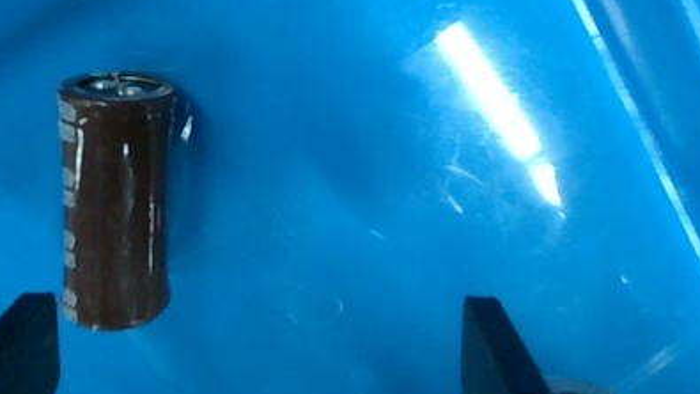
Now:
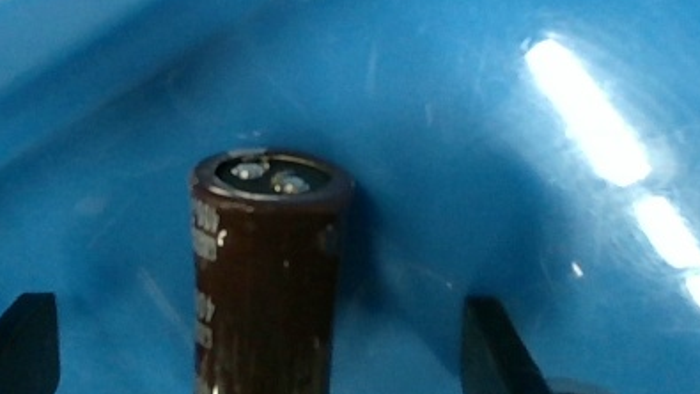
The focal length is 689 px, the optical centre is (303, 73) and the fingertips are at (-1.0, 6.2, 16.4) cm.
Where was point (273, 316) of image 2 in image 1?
[117, 182]
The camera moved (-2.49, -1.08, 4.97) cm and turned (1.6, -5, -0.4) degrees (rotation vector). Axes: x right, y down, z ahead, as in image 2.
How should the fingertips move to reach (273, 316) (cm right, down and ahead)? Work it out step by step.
Same point in image 1: (117, 182)
Lens distortion: small
Without the rotation = (117, 182) rotated by (-1.6, 5, 0.4) degrees = (179, 198)
Parallax in y = 198 - 316 = -118 px
Pixels from centre = 198 - 73 = 125 px
Depth = (focal length · move down - pixels from centre · move ahead) / parallax = (689 · (-1.08) - 125 · 4.97) / (-118) = (-744.12 - 621.25) / (-118) = -1365.37 / (-118) = 11.6 cm
Right of the camera = (x - centre x) · depth / focal length = (273 - 303) · 11.6 / 689 = -0.5 cm
Down from the camera = (y - centre y) · depth / focal length = (316 - 73) · 11.6 / 689 = 4.1 cm
From the fingertips = (right, down, depth) - fingertips = (-0.5, 4.1, 11.6) - (-1.0, 6.2, 16.4) = (0.5, -2.1, -4.8) cm
Between the fingers? no
